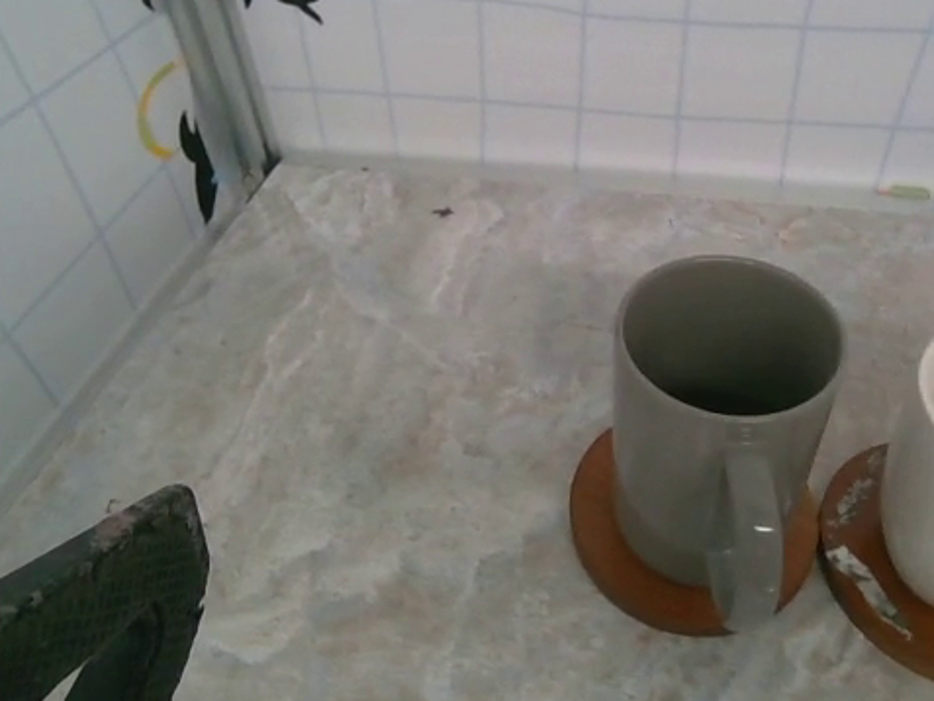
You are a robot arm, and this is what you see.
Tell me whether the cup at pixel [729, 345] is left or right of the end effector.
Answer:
Right
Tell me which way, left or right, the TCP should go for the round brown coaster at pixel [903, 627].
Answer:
Right
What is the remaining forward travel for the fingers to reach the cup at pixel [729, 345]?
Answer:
Roughly 195 millimetres
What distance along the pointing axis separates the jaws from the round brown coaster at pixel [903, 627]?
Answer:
Roughly 130 millimetres
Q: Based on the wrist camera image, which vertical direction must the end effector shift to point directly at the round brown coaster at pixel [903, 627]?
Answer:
Down
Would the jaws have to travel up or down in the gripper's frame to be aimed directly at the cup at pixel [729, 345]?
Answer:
Down
